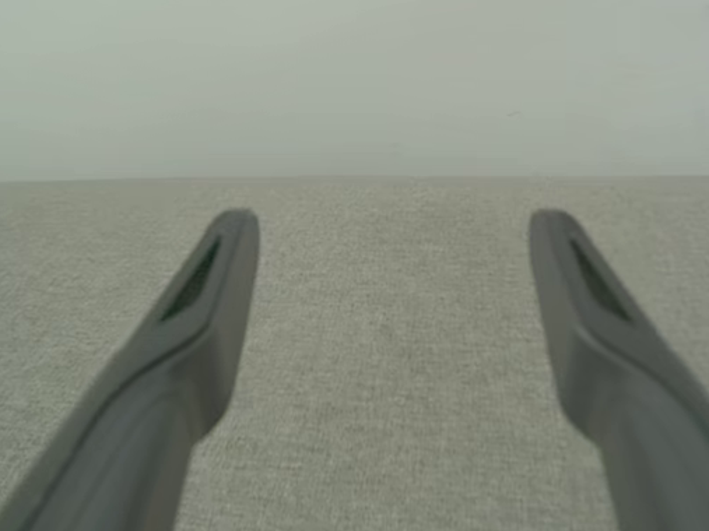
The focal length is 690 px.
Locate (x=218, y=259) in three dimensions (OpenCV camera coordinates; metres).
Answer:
(-0.019, -0.001, 0.098)

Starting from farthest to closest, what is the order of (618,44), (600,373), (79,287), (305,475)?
(618,44) > (79,287) > (305,475) > (600,373)

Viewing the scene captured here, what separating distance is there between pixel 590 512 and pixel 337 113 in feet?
1.55

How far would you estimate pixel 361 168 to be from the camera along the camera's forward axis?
0.66 meters

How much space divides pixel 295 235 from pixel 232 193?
0.09 m

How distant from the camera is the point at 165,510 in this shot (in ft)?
0.25

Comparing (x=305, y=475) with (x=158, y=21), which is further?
(x=158, y=21)

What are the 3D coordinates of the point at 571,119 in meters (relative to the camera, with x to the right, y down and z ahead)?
(0.195, -0.132, 0.602)

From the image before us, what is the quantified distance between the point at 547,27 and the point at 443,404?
40.6 centimetres

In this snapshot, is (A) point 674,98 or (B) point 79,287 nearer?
(B) point 79,287

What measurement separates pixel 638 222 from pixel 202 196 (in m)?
0.28

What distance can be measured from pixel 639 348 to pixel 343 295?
265mm

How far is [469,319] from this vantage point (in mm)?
318

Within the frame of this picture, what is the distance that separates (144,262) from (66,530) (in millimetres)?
342

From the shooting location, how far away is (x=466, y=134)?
2.054 feet

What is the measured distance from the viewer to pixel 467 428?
26.5cm

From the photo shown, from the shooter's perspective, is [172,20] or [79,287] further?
[172,20]

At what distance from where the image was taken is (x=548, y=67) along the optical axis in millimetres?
580

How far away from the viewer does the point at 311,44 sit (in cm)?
60.6

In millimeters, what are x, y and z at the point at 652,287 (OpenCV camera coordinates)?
(143, 10, 327)

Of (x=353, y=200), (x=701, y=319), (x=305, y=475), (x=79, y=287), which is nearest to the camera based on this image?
(x=305, y=475)

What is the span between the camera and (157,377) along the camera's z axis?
81 millimetres

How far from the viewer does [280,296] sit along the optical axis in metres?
0.35
